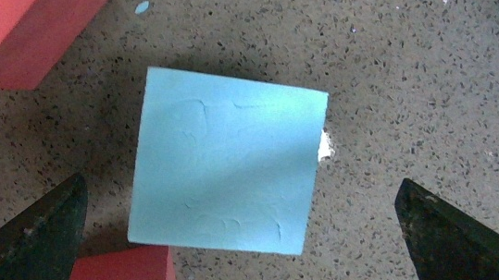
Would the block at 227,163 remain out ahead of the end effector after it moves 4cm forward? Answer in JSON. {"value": false}
